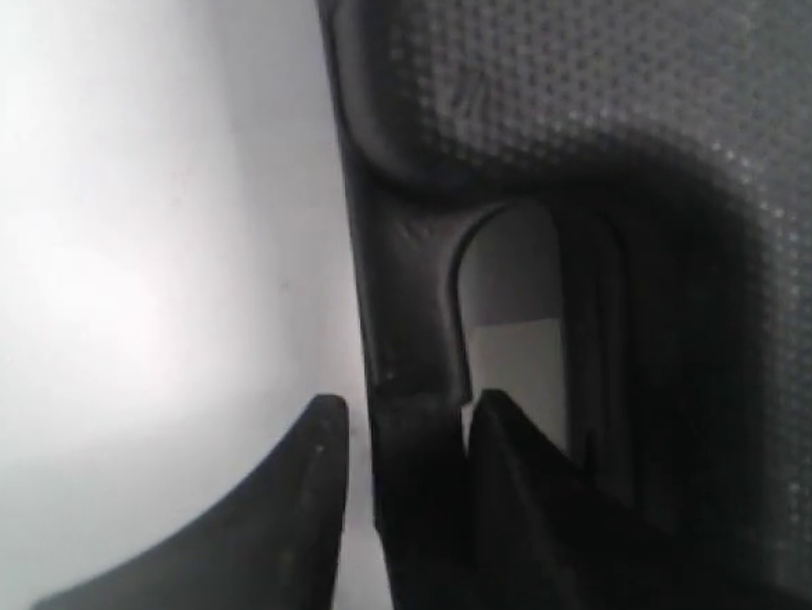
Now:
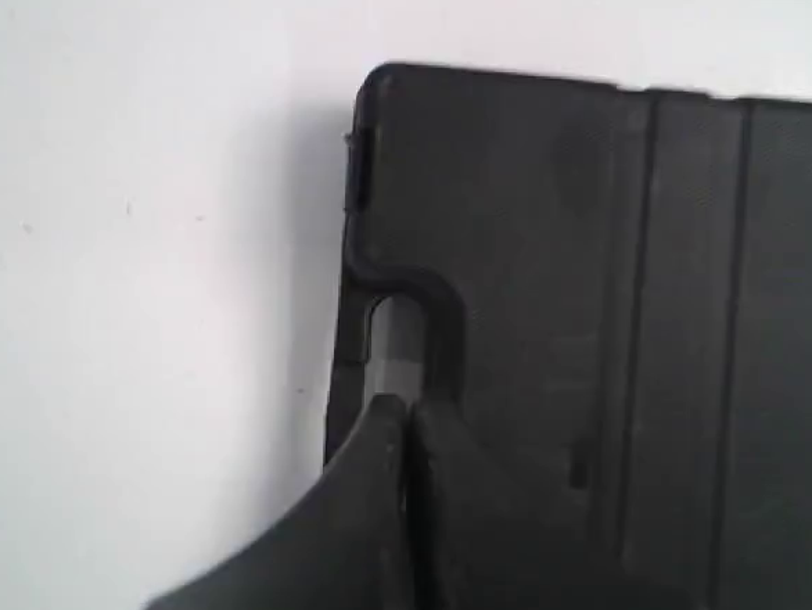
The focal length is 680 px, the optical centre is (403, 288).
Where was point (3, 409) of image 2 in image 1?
out of view
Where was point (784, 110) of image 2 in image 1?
out of view
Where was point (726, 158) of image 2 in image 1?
out of view
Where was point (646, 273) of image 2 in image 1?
out of view
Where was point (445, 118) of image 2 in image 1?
out of view
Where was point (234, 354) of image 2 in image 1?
out of view
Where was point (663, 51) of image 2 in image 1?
out of view
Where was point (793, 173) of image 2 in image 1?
out of view
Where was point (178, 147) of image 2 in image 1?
out of view
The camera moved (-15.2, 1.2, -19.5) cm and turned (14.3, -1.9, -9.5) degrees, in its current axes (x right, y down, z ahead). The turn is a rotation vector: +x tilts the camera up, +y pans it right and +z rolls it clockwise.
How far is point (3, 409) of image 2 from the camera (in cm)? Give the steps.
Same point in image 1: out of view, so can't triangulate
Depth by eye ≈ 30.2 cm
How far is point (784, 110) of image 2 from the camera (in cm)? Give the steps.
Same point in image 1: out of view, so can't triangulate
Depth by eye ≈ 27.7 cm
